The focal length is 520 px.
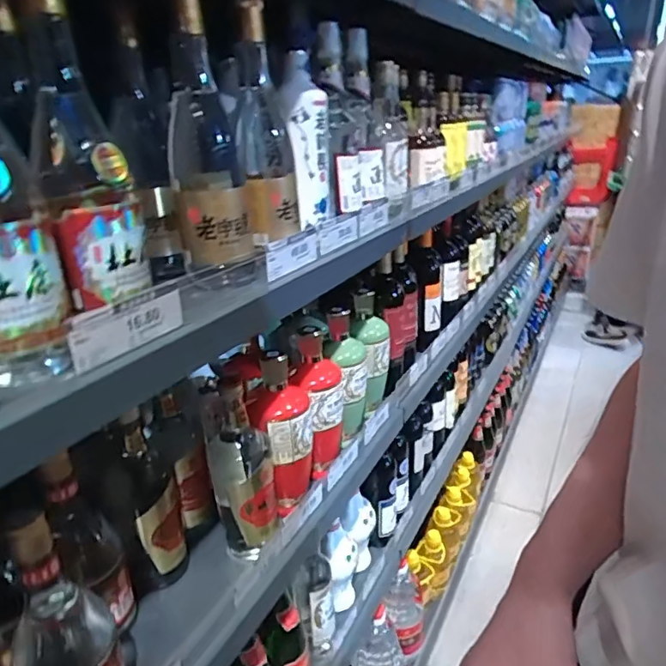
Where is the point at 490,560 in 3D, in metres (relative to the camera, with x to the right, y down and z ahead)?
(0.476, 0.689, 1.584)

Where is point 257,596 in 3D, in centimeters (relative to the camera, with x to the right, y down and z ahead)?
(-8.8, 30.6, 60.8)

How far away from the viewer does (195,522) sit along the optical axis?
0.67 metres

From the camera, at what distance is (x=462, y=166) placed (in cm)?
108.7

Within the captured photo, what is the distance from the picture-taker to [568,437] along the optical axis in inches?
88.04

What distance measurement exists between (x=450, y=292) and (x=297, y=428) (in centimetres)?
67.3

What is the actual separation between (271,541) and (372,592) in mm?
437

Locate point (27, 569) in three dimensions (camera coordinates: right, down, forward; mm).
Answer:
(-234, 181, 401)

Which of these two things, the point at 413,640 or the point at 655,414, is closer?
the point at 655,414

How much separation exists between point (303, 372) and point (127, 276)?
1.140ft

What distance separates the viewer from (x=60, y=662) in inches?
16.54

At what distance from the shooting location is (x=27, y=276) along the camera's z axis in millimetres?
337

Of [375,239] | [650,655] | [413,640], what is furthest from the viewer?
[413,640]

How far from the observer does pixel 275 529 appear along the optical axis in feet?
2.14

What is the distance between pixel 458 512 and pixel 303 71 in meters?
1.28

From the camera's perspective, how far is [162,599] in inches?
23.60

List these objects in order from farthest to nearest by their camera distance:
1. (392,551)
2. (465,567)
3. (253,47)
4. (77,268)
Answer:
(465,567) → (392,551) → (253,47) → (77,268)

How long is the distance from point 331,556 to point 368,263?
52.1 centimetres

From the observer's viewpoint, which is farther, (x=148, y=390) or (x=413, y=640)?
(x=413, y=640)

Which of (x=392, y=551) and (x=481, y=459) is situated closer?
(x=392, y=551)

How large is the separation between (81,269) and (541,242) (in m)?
2.33

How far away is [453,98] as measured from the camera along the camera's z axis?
42.61 inches

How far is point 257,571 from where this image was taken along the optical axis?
0.62 metres
